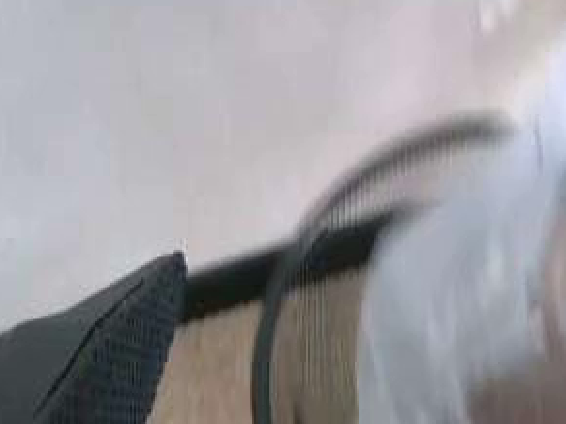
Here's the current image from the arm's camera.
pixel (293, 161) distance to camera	60.7 cm
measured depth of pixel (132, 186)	61.2 cm
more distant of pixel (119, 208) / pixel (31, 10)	pixel (119, 208)
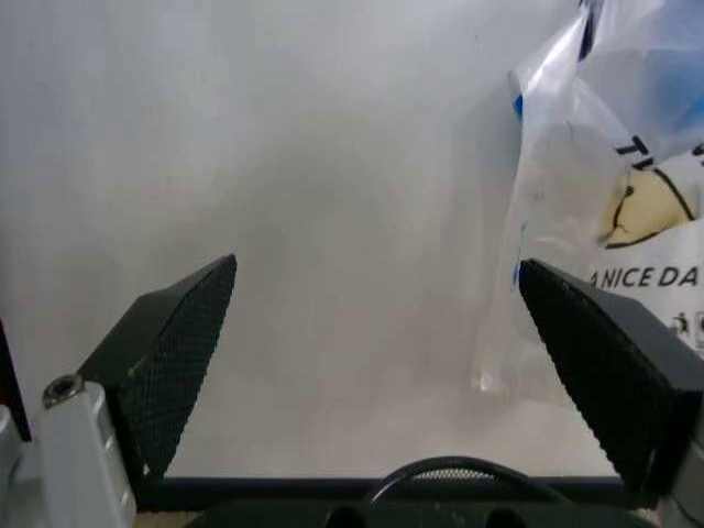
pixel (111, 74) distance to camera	42.7 cm
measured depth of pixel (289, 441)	56.1 cm
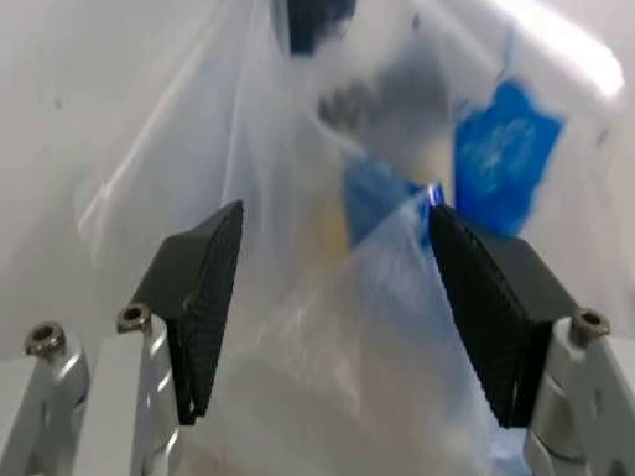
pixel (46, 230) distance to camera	19.6 cm
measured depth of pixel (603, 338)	8.0 cm
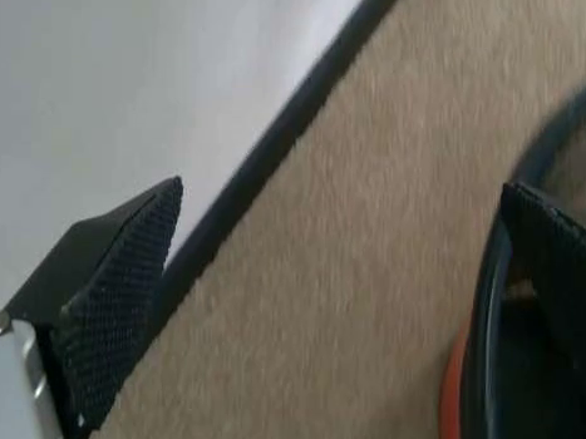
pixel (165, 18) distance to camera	24.6 cm
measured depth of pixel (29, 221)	24.4 cm
